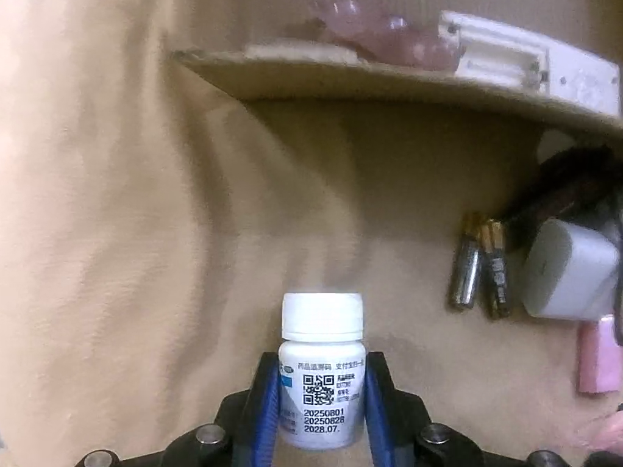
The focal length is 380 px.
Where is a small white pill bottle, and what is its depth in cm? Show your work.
Position in the image: (323, 374)
Edges: (278, 371), (365, 371)
Size in pixels = 365 - 278 = 87 px
Actual size ~ 2.6 cm
Depth = focal length * actual size / size in pixels = 380 * 2.6 / 87 = 11.4 cm
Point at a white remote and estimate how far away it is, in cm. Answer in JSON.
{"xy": [526, 57], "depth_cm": 14.5}
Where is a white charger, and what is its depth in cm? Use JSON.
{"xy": [569, 270], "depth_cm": 12.9}
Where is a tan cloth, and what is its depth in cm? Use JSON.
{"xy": [94, 216], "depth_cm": 14.0}
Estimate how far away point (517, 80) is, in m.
0.15
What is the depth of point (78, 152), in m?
0.14
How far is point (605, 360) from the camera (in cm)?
14.4
